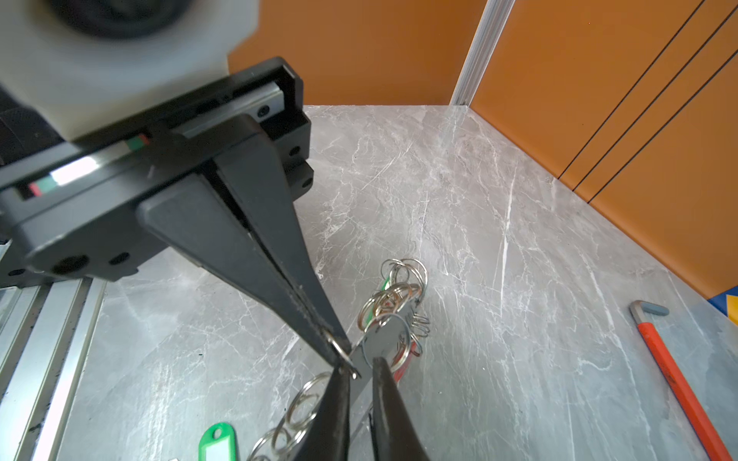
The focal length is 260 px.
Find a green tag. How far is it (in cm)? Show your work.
Pixel: (219, 437)
Edge pixels: (200, 441), (235, 441)
Size in pixels = 235 - 200 = 35 px
Actual size ≈ 2.4 cm
Distance = focal length * actual size / size in pixels = 260 * 2.4 / 35 = 17.8 cm
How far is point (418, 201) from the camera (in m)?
0.40
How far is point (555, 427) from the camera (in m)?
0.23
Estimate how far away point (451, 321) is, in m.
0.28
